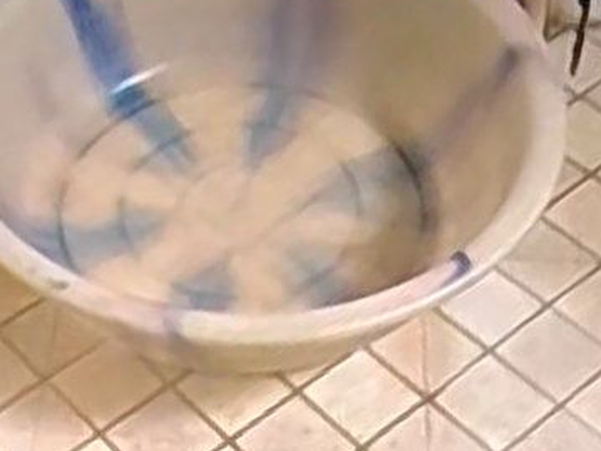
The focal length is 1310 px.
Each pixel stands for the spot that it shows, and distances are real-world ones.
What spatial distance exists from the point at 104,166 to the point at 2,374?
0.26m

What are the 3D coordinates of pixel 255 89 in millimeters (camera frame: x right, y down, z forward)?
(-44, -131, 1285)

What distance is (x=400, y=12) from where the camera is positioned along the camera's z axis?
4.217 ft

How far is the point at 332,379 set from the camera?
1.05 metres

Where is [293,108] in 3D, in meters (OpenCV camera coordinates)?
(-0.007, -0.112, 1.274)

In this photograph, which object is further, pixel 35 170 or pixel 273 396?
pixel 35 170

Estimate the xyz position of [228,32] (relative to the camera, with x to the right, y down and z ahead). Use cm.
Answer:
(-7.2, -19.2, 131.9)

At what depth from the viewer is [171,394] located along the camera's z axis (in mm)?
1032

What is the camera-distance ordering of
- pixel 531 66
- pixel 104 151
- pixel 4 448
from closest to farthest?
pixel 4 448 < pixel 531 66 < pixel 104 151

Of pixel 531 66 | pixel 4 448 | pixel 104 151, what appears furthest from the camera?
pixel 104 151

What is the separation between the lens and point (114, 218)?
1.16m

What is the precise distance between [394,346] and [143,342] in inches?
8.00

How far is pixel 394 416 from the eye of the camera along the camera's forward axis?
3.393 feet

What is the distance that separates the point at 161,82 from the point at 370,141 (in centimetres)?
21.0

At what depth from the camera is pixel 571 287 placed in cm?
112.8

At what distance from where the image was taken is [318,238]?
1.17 m

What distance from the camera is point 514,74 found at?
3.733ft

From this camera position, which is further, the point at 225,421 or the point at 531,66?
the point at 531,66

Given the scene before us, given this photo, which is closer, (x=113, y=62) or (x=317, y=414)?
(x=317, y=414)

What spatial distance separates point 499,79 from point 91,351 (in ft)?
1.39

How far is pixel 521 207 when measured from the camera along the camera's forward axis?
1023 millimetres

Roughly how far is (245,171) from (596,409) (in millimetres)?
381

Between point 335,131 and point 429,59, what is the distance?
0.11m
